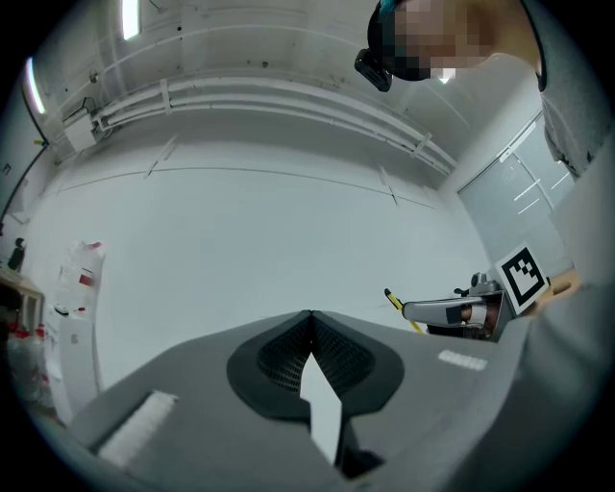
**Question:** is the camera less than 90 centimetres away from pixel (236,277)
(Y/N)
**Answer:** Y.

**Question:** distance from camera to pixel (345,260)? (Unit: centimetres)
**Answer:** 92.6 centimetres.

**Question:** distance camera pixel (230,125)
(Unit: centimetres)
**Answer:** 130.3 centimetres.

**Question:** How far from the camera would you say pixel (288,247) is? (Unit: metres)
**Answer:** 0.872 metres.

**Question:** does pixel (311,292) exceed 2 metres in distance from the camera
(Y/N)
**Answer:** N.

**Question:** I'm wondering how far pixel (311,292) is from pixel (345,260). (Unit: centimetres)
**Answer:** 30.7 centimetres.

